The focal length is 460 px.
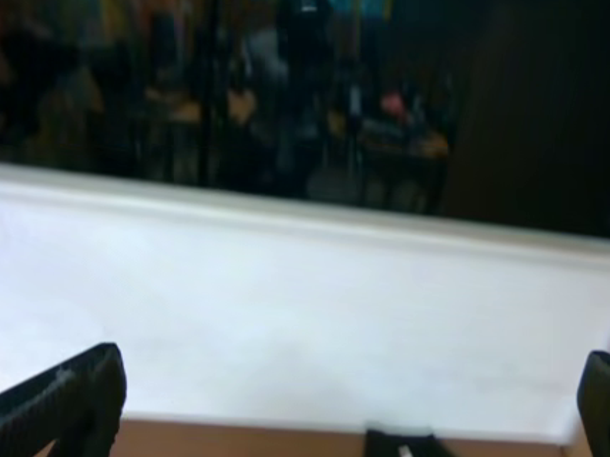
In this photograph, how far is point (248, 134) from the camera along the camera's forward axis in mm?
694

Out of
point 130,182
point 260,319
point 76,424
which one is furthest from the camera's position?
point 260,319

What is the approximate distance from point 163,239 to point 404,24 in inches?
17.44

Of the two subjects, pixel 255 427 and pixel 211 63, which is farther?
pixel 255 427

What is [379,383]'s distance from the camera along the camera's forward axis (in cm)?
74.4

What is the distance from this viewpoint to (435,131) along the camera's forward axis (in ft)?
2.251

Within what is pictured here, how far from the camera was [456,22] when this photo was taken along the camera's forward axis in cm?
62.3

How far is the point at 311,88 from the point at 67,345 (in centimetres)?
51.4

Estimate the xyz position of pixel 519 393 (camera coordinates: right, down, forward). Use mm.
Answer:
(365, 282, 757)

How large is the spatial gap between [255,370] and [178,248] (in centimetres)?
23.3

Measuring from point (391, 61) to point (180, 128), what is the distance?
0.321m

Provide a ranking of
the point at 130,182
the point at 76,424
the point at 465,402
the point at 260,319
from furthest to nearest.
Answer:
the point at 465,402
the point at 260,319
the point at 130,182
the point at 76,424

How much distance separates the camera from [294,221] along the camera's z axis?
0.627m

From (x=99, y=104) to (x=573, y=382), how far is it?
0.869 meters

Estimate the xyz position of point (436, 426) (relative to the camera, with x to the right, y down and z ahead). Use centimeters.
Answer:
(22.9, 34.2, 78.5)

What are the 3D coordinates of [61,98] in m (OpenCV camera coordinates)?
(-0.338, -0.183, 0.678)

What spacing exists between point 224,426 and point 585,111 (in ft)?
2.493

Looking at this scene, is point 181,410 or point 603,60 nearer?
point 603,60

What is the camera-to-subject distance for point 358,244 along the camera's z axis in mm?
640

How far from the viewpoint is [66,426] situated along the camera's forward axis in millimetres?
82

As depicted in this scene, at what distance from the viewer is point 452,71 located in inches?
25.58

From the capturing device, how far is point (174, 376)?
73.5cm
